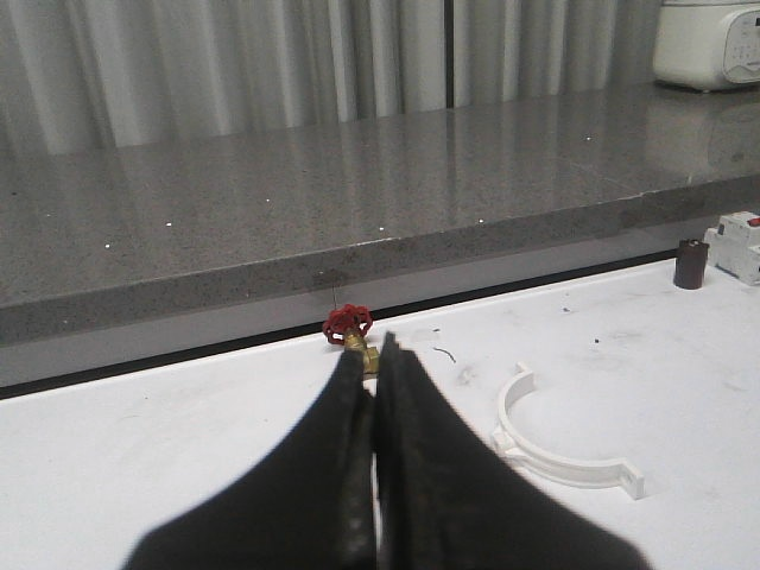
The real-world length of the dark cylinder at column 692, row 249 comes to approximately 55 millimeters.
